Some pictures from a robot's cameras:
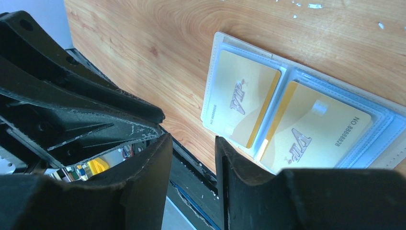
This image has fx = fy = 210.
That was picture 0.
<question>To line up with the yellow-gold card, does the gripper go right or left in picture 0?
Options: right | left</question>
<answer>right</answer>
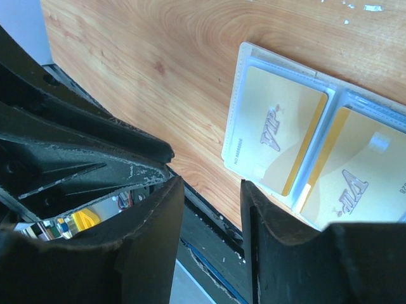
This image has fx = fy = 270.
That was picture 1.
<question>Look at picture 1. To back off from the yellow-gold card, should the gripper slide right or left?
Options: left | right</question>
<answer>left</answer>
